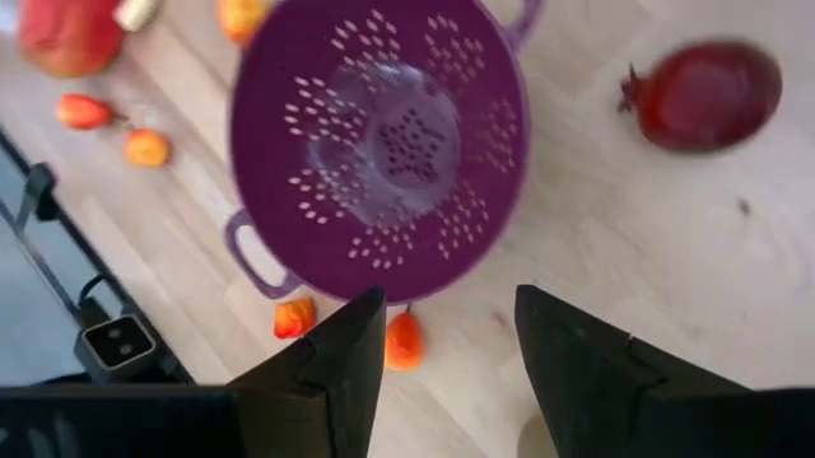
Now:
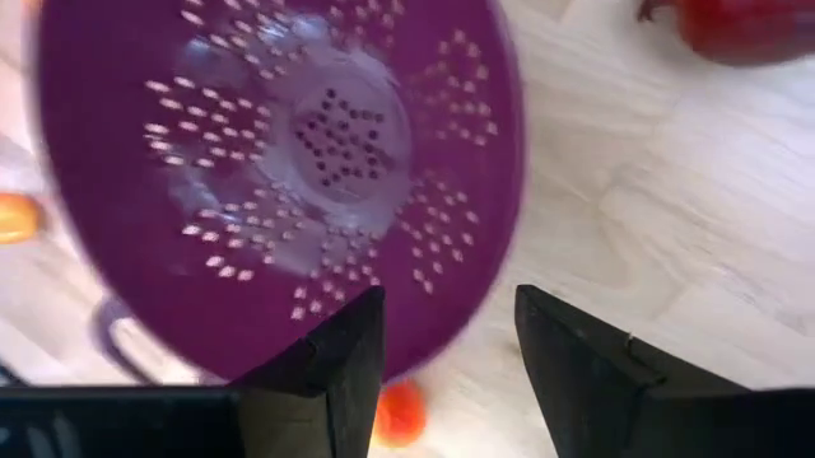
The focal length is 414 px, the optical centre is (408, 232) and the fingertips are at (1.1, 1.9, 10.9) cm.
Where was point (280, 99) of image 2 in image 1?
[377, 108]
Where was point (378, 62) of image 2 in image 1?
[451, 102]
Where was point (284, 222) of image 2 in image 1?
[355, 191]
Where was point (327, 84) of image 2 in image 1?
[412, 106]
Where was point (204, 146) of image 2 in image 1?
[316, 126]
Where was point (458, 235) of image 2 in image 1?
[474, 226]
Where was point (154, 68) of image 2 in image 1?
[305, 71]
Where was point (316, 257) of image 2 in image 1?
[374, 218]
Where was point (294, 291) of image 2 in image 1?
[353, 240]
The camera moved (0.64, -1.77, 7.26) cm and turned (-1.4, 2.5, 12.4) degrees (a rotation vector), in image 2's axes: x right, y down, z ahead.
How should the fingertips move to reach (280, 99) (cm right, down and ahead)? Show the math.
Same point in image 1: (377, 108)
Lens distortion: small
With the camera's turn undone = (377, 108) rotated by (1.4, -2.5, -12.4) degrees = (331, 108)
Parallax in x = 331 − 280 = 51 px
Pixels from centre = 331 − 408 = -77 px
Depth = (focal length × move right − pixels from centre × move ahead) / parallax = (414 × 0.64 − (-77) × 7.26) / 51 = (264.96 − (-559.02)) / 51 = 823.98 / 51 = 16.2 cm
Right of the camera = (x − centre x) × depth / focal length = (280 − 408) × 16.2 / 414 = -5.0 cm
Down from the camera = (y − centre y) × depth / focal length = (99 − 232) × 16.2 / 414 = -5.2 cm
Offset = (right, down, depth) − fingertips = (-5.0, -5.2, 16.2) − (1.1, 1.9, 10.9) = (-6.1, -7.1, 5.3) cm
Is that point where the fingertips would close? no
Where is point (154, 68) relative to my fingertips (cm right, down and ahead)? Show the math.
Same point in image 1: (305, 71)
Lens distortion: small
With the camera's turn undone = (305, 71) rotated by (1.4, -2.5, -12.4) degrees = (250, 86)
Parallax in x = 250 − 154 = 96 px
Pixels from centre = 250 − 408 = -158 px
Depth = (focal length × move right − pixels from centre × move ahead) / parallax = (414 × 0.64 − (-158) × 7.26) / 96 = (264.96 − (-1147.08)) / 96 = 1412.04 / 96 = 14.7 cm
Right of the camera ≈ -9.1 cm
Down from the camera ≈ -6.0 cm
Offset = (right, down, depth) − fingertips = (-9.1, -6.0, 14.7) − (1.1, 1.9, 10.9) = (-10.2, -7.9, 3.8) cm
Is that point where the fingertips would close? no
